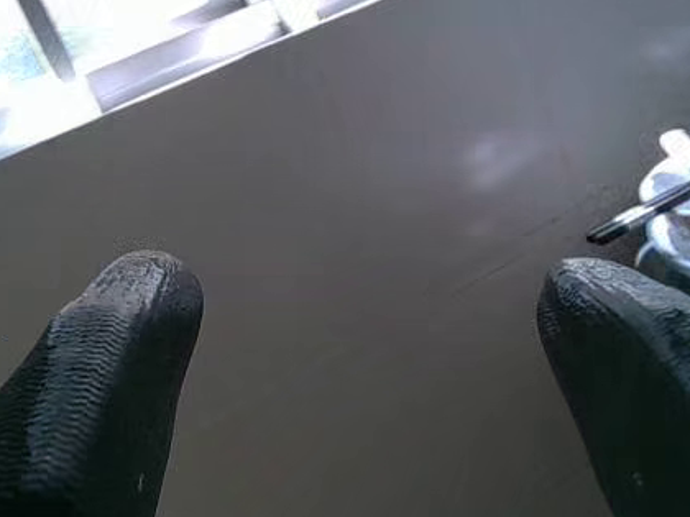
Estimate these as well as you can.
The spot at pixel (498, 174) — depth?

The spot at pixel (498, 174) sits about 22.0 in away.

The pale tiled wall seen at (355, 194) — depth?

The pale tiled wall seen at (355, 194) sits about 20.0 in away.

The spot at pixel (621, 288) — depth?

The spot at pixel (621, 288) sits about 3.4 in away.

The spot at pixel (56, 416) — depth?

The spot at pixel (56, 416) sits about 2.4 in away.

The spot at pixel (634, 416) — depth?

The spot at pixel (634, 416) sits about 3.1 in away.

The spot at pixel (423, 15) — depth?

The spot at pixel (423, 15) sits about 20.1 in away.

